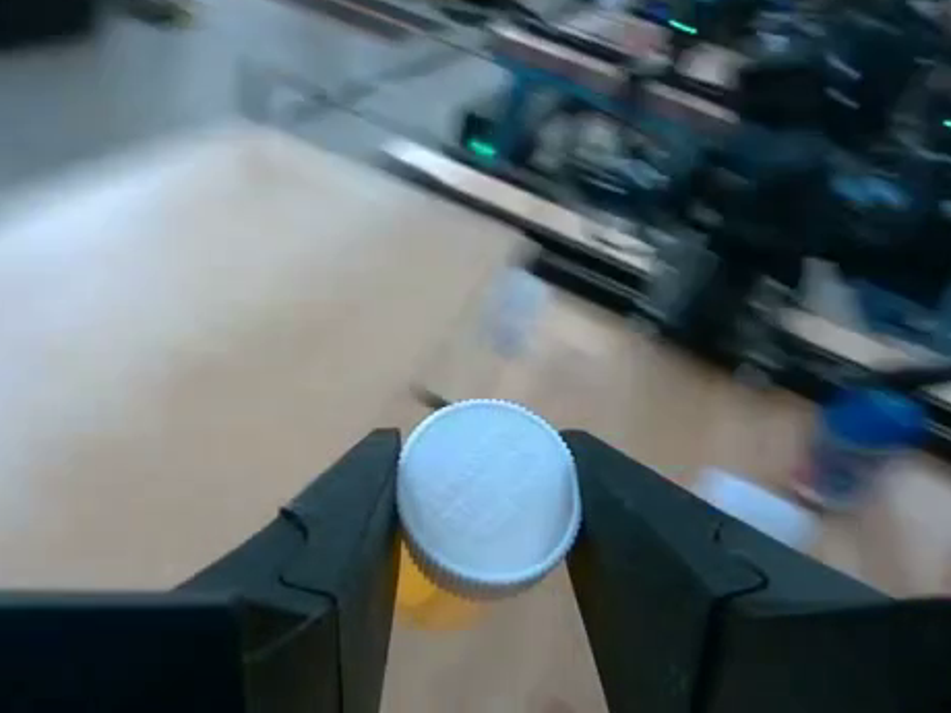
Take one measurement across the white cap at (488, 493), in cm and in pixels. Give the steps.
Physical size ≈ 2.7 cm
Edges: (485, 399), (493, 589)
Apparent size = √((493 - 485)² + (589 - 399)²) = 190 px
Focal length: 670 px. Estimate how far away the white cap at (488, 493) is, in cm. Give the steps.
Depth = focal length × physical size / apparent size = 670 × 2.7 / 190 = 9.5 cm
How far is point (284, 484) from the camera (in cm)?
21.4
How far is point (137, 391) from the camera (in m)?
0.230
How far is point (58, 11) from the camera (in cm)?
290.7
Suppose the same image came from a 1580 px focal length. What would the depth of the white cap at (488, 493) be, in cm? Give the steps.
Depth = focal length × physical size / apparent size = 1580 × 2.7 / 190 = 22.5 cm
